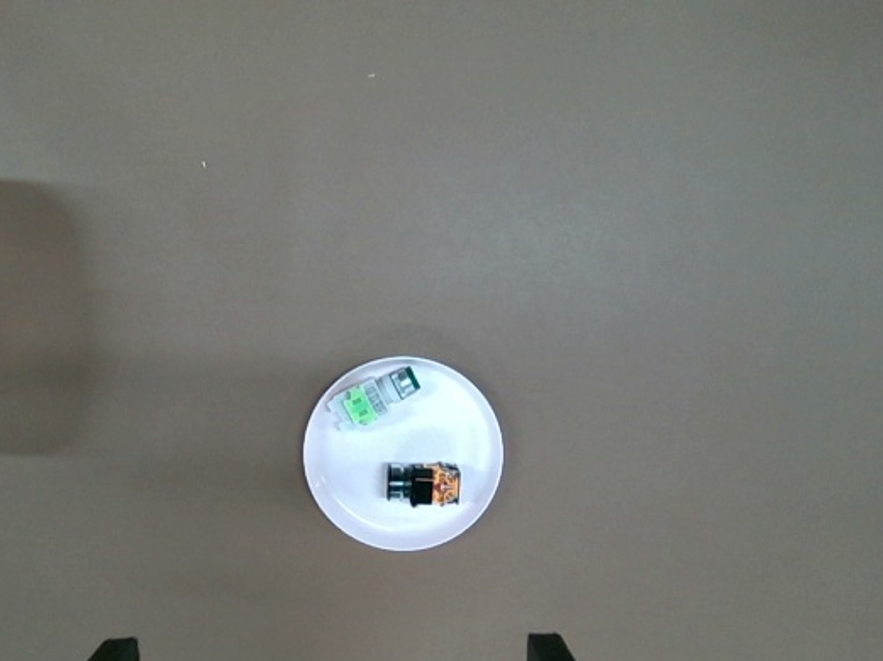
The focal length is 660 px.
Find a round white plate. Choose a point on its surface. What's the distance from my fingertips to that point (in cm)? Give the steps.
Where the fingertips would meet: at (333, 648), depth ≈ 16.4 cm
Round white plate: at (446, 422), depth ≈ 61.4 cm
Forward = object depth − fingertip depth = 61.4 − 16.4 = 45.0 cm
Right of the fingertips ≈ 7.6 cm
Down from the fingertips ≈ -4.7 cm
Straight-line distance = √(forward² + right² + down²) = √(45.0² + 7.6² + (-4.7)²) = 45.9 cm
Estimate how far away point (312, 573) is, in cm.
64.9
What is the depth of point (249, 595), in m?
0.656
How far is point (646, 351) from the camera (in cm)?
59.8
